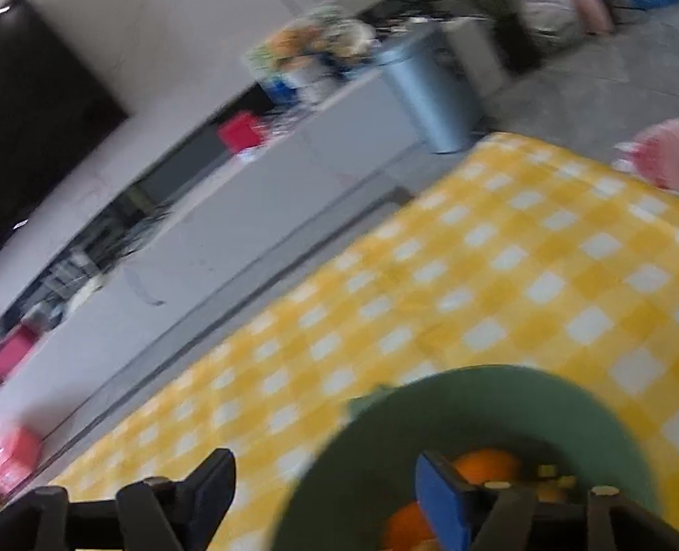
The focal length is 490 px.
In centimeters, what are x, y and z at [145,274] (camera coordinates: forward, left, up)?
(165.0, 67.5, 1.7)

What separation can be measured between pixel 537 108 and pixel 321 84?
73.8 cm

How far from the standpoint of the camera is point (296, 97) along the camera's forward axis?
1735 millimetres

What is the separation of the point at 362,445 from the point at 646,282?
223mm

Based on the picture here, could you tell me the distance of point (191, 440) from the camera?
46.6cm

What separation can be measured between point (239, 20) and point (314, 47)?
29.0cm

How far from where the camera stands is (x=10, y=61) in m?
1.344

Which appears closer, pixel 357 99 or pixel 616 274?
pixel 616 274

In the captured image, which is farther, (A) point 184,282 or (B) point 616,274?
(A) point 184,282

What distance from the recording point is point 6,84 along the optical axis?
137.4 cm

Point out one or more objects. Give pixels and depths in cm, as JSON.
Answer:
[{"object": "fruit-filled green bowl", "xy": [473, 397], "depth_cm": 25.3}]

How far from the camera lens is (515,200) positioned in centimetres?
45.3

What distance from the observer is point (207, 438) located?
17.84 inches

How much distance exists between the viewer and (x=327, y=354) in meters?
0.444

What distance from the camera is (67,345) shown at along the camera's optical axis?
1.668 meters

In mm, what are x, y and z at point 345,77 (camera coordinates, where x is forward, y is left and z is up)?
(1698, -26, 719)

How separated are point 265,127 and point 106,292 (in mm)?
820

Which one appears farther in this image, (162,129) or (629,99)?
(162,129)
